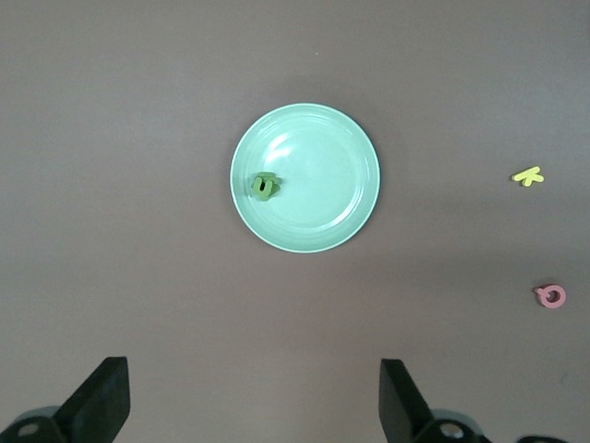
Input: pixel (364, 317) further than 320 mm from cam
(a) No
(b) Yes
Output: b
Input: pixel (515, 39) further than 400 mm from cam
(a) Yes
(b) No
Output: a
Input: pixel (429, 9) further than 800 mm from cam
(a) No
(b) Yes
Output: a
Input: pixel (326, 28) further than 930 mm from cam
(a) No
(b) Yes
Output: a
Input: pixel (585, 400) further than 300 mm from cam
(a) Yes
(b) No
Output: a
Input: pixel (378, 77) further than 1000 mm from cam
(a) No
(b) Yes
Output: a
